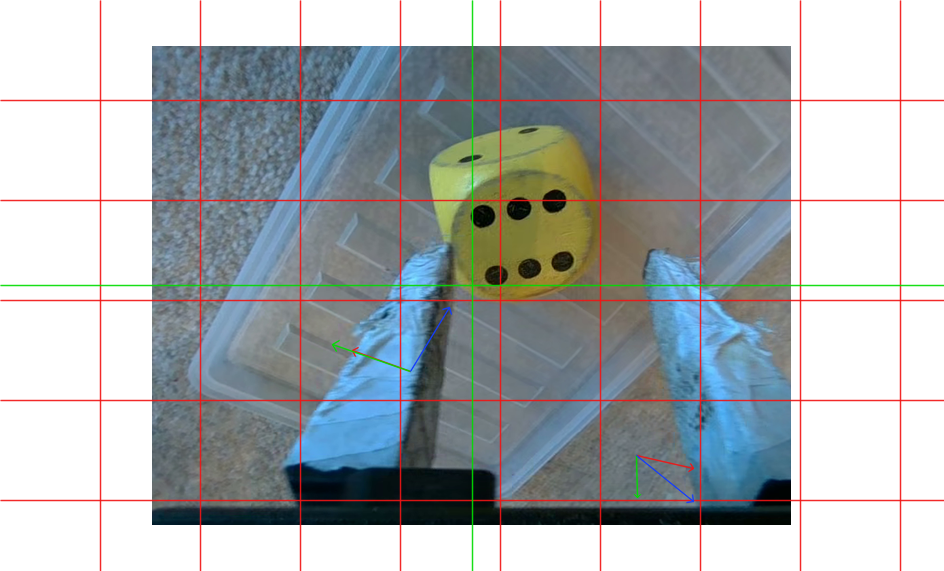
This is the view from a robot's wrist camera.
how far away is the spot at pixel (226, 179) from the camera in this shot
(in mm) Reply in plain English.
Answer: 189 mm.
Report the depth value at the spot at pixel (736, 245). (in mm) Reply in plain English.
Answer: Looks like 208 mm.
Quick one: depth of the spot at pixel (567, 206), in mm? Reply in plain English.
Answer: Maybe 135 mm.
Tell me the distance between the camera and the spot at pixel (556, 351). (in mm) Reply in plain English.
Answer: 232 mm, roughly.
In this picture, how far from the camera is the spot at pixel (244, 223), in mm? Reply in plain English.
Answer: Somewhere near 197 mm.
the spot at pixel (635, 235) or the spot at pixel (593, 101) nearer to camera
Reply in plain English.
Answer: The spot at pixel (593, 101), by the look of it.
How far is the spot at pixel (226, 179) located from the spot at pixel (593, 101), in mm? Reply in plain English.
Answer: Roughly 153 mm in a straight line.
